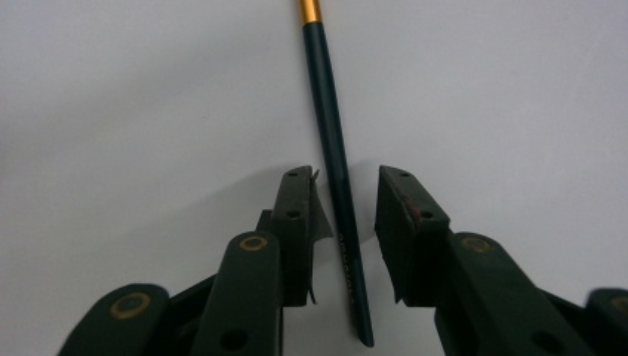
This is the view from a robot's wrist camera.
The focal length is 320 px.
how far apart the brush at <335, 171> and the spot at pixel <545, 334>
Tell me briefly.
Looks like 0.073 meters.
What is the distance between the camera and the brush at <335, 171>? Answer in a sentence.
That's 0.110 meters.
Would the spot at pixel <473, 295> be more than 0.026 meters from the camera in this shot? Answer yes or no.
yes
